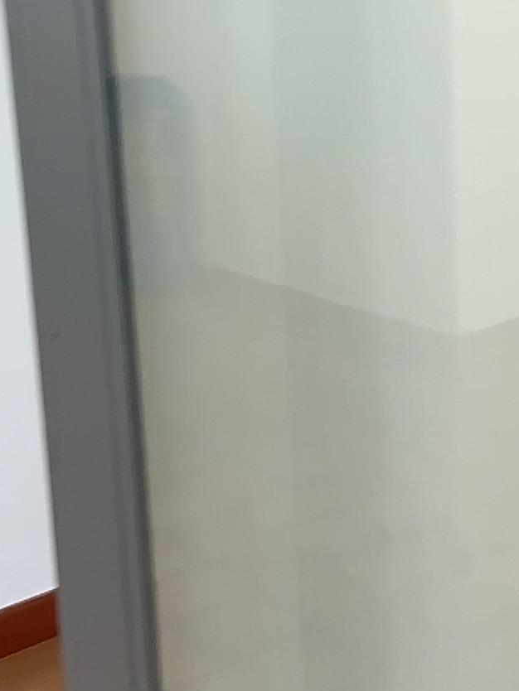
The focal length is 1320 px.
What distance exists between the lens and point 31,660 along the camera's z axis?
3264 millimetres

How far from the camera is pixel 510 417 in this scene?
5.55 feet

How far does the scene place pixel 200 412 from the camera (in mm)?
2068

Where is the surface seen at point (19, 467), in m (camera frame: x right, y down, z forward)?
(-0.58, 0.29, 3.29)

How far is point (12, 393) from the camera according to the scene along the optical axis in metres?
3.26

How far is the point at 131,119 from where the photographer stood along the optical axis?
1.89m

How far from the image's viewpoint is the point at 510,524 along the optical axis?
1.74 meters

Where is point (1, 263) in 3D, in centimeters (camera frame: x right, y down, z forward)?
(-61, -20, 318)

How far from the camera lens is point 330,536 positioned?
6.85 ft

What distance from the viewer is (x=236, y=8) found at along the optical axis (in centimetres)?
195

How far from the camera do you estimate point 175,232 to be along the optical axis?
198 centimetres
